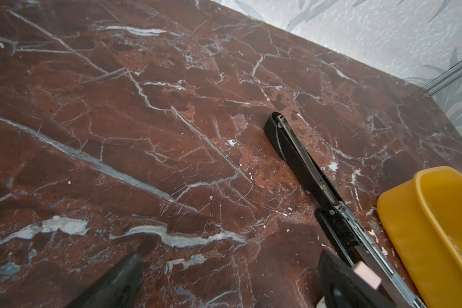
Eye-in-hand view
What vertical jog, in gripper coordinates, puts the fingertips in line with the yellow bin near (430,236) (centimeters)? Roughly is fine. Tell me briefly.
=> It's 9 centimeters down in the gripper's frame.
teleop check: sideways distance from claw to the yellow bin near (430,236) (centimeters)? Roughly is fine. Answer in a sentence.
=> Laterally, the yellow bin lies away from the gripper tips by 24 centimeters to the right.
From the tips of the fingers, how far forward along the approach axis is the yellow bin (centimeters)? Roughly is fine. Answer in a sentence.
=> Projected onto the approach axis, the distance from the fingertips to the yellow bin comes to 9 centimeters.
